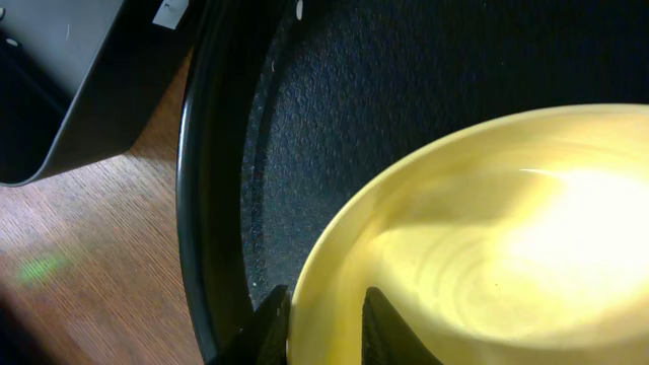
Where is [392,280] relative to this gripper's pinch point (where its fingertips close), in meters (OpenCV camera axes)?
(0.025, -0.001, 0.018)

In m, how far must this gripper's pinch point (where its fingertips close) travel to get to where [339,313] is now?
0.013

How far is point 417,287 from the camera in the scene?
11.2 centimetres

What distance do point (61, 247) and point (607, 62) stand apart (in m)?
0.247

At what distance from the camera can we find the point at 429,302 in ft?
0.368

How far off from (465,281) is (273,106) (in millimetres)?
92

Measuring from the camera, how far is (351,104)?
0.390 feet

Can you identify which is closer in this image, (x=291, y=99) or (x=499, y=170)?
(x=499, y=170)

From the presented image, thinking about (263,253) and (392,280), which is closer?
(392,280)

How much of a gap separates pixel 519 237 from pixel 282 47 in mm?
103

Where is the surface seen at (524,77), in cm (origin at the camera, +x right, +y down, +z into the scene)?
(6.4, -3.3, 10.3)

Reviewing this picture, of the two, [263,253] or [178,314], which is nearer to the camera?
[263,253]

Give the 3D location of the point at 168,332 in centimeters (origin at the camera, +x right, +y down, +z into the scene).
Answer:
(-7.6, 7.5, 16.3)

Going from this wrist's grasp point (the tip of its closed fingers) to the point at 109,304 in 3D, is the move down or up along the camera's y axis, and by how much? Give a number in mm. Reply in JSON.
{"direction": "down", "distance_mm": 29}

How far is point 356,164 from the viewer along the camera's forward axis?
12.2 centimetres

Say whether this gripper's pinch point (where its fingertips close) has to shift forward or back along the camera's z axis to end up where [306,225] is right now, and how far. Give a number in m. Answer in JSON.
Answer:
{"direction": "forward", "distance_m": 0.036}

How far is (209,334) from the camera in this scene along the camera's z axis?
0.129 meters

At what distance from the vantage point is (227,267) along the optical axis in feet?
0.442

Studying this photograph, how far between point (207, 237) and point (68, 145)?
0.184 ft

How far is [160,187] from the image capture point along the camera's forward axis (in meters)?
0.151

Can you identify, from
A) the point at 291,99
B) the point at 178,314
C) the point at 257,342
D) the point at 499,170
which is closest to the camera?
the point at 257,342

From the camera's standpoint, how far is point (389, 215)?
0.353ft

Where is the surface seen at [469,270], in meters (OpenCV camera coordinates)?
(0.048, 0.029, 0.107)

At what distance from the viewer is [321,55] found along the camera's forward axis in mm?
119

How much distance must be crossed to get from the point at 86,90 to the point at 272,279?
94 mm

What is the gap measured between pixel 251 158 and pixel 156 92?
46 millimetres

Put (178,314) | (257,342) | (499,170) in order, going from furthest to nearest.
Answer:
(178,314) > (499,170) > (257,342)
